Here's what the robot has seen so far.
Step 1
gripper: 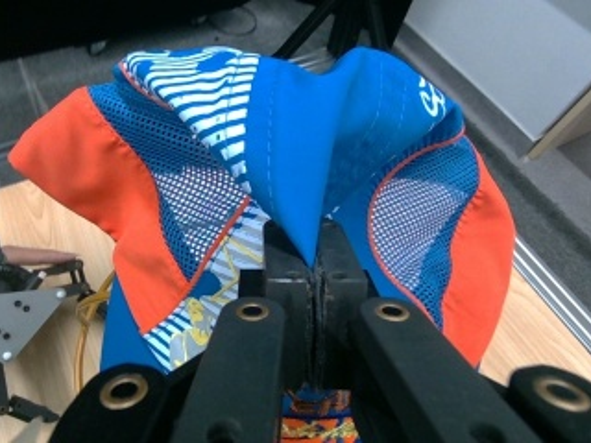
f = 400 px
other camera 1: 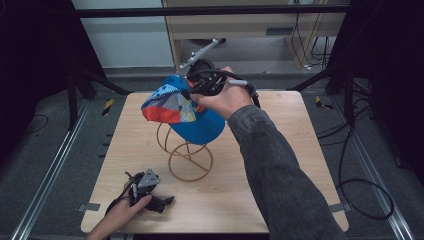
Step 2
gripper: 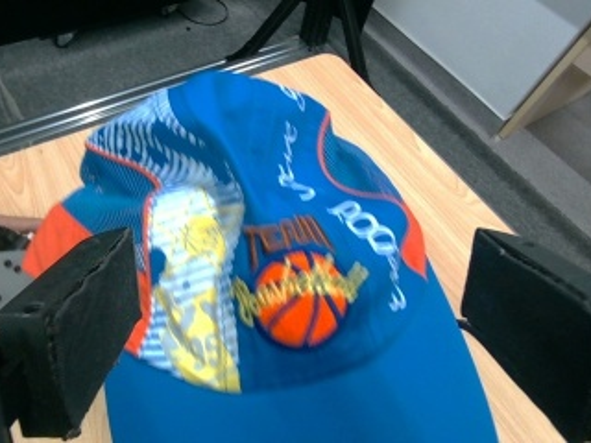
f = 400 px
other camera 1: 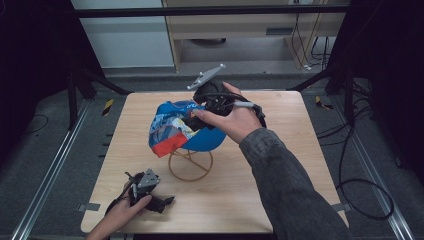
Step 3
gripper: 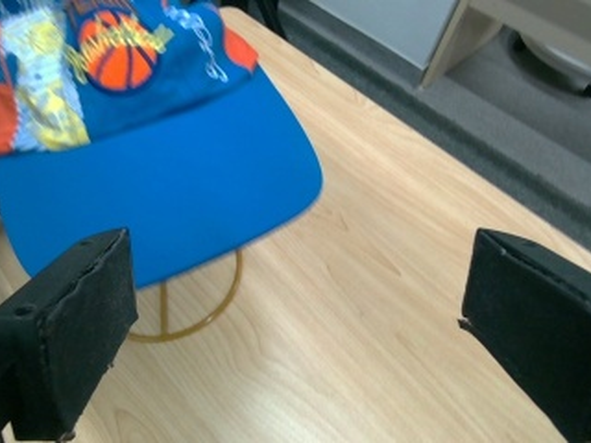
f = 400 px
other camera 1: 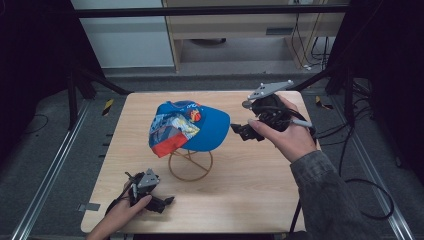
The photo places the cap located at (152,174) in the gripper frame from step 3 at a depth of 0.16 meters.
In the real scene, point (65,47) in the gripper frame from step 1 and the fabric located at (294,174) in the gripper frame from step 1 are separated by 1.61 meters, point to point.
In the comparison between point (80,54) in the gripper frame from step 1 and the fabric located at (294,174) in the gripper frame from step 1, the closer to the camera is the fabric located at (294,174) in the gripper frame from step 1.
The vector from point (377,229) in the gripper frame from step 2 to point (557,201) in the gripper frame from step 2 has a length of 1.51 meters.
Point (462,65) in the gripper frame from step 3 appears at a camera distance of 1.72 meters.
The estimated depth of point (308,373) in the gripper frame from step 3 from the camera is 0.35 meters.
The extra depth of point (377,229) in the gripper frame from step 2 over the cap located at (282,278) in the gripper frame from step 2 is 0.03 meters.
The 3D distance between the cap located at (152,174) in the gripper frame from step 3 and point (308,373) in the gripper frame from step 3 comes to 0.25 meters.
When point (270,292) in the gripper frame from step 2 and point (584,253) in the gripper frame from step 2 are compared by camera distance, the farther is point (584,253) in the gripper frame from step 2.
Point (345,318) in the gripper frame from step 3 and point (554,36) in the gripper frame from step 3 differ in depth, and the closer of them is point (345,318) in the gripper frame from step 3.
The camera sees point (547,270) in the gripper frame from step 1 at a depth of 1.25 meters.
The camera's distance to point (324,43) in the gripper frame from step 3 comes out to 1.70 meters.
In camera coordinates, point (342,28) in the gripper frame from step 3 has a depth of 1.66 meters.
